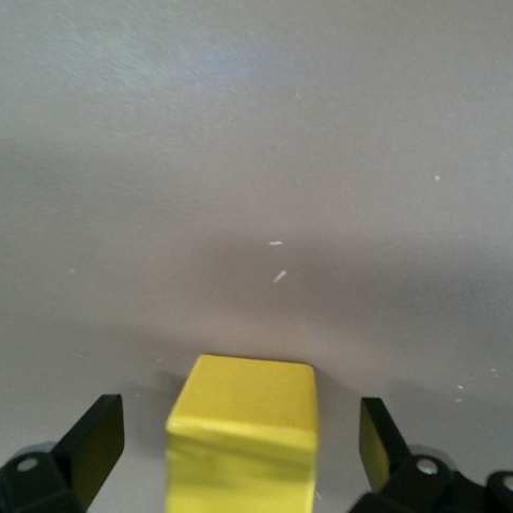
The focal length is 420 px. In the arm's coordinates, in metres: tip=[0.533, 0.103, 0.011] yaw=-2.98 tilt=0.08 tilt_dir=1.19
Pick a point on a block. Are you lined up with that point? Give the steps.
Block: at (242, 428)
Going straight down, the gripper lands at: (245, 408)
Error right in the picture ≈ 0.002 m
Error up in the picture ≈ 0.010 m, ignoring height (the point only appears below the landing spot because of the viewpoint)
Picture right, in the arm's axes = (cos(yaw), sin(yaw)) = (cos(-2.98), sin(-2.98)) = (-0.987, -0.161)
Picture up, in the arm's axes = (-sin(yaw), cos(yaw)) = (0.161, -0.987)
Move = error right × picture right + error up × picture up = 0.002 × (-0.987, -0.161) + 0.010 × (0.161, -0.987) = (0.000, -0.010) m
Goal = tip + move = (0.533, 0.103) + (0.000, -0.010) = (0.533, 0.093) m
Length of the move = √(0.000² + (-0.010)²) = 0.010 m
Lined up (within 0.02 m)? 0.010 < 0.02, so yes
